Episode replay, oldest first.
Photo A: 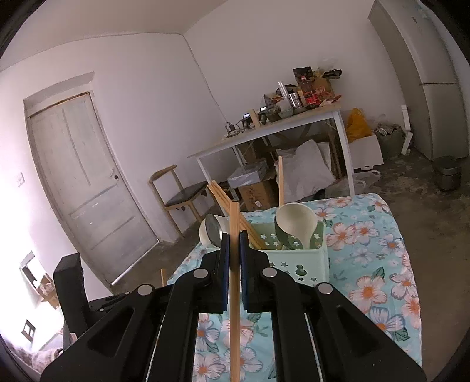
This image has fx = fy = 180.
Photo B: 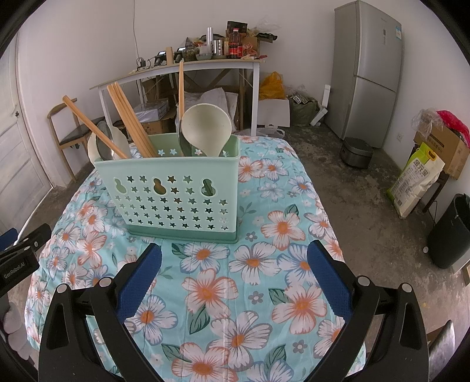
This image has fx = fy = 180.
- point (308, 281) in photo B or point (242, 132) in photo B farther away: Point (242, 132) in photo B
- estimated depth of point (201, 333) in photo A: 0.26 metres
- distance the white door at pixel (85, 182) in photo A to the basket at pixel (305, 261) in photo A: 1.93 metres
